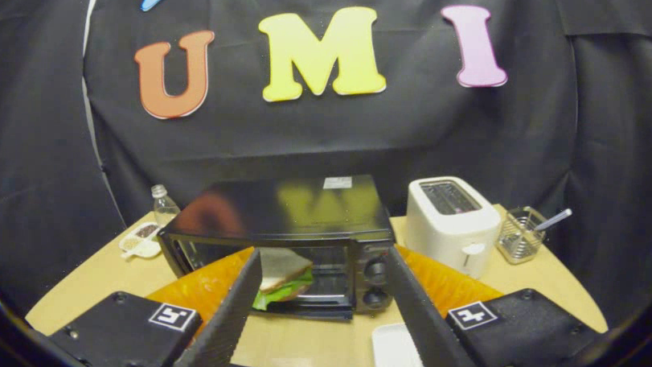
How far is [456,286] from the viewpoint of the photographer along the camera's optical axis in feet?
0.323

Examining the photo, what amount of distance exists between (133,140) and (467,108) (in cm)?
110.7

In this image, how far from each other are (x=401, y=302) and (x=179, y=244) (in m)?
0.340

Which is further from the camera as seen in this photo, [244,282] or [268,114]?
[268,114]

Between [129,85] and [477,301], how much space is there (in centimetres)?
103.3

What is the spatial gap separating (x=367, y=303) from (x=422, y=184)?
294 millimetres

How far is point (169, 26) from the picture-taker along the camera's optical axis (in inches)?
22.43

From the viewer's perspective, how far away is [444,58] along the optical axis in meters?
0.583

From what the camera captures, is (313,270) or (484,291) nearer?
(484,291)

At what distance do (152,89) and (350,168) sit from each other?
27.82 inches

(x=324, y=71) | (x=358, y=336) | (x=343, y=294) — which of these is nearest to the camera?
(x=358, y=336)

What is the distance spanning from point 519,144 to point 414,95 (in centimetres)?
41.0

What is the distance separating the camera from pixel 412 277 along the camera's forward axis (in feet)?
0.363

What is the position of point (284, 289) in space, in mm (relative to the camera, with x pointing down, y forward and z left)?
(208, 404, 68)

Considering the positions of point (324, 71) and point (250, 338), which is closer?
point (250, 338)

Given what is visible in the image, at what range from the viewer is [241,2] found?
0.554 meters

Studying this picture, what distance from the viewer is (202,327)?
0.240 ft

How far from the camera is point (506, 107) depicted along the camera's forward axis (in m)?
0.608

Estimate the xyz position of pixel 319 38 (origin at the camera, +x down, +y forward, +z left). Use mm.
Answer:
(-451, 608, 14)

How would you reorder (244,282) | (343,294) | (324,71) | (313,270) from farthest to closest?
(324,71) → (313,270) → (343,294) → (244,282)

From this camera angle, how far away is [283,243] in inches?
12.25

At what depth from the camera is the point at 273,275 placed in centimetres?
41.8

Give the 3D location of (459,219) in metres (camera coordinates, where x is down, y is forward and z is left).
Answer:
(0.070, 0.366, -0.210)
